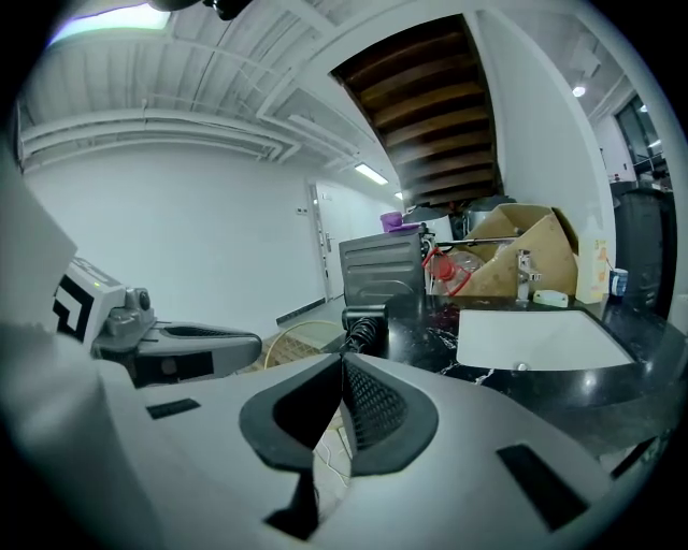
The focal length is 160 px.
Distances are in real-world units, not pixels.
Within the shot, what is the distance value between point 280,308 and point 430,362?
2080 millimetres

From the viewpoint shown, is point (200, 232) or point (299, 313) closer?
point (200, 232)

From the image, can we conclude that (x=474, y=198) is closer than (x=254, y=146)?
No

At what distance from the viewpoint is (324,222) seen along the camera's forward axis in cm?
270.4

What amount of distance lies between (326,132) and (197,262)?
7.075 ft

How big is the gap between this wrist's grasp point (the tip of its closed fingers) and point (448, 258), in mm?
670

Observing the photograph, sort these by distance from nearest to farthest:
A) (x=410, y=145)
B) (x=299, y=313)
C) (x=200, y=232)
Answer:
(x=200, y=232) < (x=410, y=145) < (x=299, y=313)

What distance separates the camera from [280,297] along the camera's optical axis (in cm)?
207.1

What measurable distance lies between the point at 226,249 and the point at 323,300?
64.06 inches

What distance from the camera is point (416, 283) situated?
780mm

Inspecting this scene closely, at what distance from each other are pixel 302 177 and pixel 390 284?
2.461 metres

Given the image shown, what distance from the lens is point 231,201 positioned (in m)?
1.579

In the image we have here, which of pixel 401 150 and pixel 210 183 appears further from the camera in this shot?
pixel 401 150

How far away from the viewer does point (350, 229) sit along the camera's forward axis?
10.859ft

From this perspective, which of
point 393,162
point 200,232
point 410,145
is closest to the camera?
point 200,232

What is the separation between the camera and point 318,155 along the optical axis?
2.491 m

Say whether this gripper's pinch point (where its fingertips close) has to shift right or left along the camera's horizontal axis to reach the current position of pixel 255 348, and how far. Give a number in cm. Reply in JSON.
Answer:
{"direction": "left", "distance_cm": 7.5}

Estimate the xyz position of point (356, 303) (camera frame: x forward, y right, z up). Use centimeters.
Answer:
(103.8, 8.0, -20.0)

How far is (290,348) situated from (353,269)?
1.161 meters

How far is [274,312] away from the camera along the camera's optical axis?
1.986 metres

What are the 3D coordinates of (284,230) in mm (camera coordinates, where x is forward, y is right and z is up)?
(2171, -841, 598)

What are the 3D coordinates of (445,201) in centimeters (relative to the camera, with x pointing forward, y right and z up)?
(205.5, 149.8, 105.5)

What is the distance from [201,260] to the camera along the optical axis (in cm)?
133.7

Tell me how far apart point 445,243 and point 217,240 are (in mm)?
2135

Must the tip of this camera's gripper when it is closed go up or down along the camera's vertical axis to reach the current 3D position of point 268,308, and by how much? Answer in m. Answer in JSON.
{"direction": "down", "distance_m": 0.404}

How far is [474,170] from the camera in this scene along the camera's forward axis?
1.575 meters

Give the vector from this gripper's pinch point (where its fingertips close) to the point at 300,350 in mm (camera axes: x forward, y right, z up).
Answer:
(1392, -427, -726)
